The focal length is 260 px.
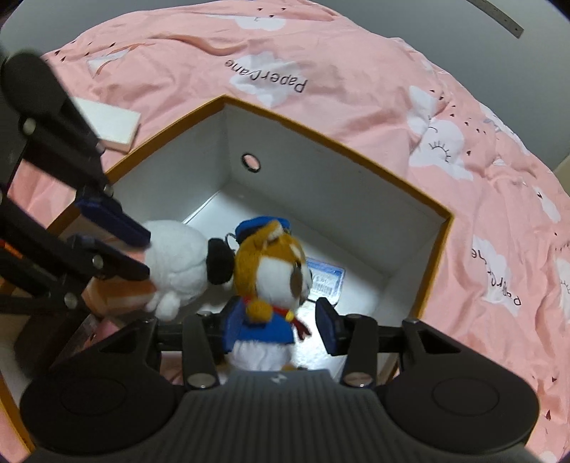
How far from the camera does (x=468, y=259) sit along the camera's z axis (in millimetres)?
283

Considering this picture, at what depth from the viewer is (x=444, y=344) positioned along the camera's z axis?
67 mm

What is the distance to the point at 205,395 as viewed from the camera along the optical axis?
0.050m

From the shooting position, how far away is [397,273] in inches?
9.44

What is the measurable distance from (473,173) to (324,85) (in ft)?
1.073

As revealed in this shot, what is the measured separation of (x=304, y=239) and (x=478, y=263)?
0.823 ft

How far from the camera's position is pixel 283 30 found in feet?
1.427

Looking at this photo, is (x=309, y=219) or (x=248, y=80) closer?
(x=309, y=219)

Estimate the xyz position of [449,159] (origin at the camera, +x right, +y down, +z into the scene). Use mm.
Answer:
(313, -145, 388)

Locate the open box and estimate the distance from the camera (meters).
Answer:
(433, 214), 0.174 meters

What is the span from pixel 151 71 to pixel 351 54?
33.5cm

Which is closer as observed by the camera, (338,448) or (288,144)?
(338,448)

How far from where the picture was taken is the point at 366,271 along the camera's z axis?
0.262 m

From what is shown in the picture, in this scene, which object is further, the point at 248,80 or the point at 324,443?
the point at 248,80

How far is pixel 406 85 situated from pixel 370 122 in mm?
138

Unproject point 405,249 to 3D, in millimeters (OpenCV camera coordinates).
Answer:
(115, 9, 217)

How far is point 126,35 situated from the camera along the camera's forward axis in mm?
358

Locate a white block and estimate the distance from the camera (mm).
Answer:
[114,123], 277 mm

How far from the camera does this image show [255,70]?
0.392 metres
